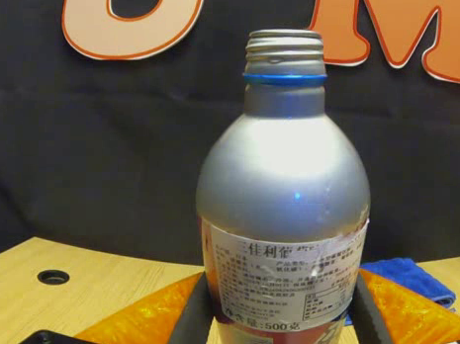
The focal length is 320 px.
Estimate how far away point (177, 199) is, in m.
0.461
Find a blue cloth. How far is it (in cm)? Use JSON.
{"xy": [397, 269], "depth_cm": 46.3}
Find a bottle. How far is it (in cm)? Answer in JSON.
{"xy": [282, 183], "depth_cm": 8.7}
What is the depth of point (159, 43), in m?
0.420
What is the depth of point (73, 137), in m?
0.424
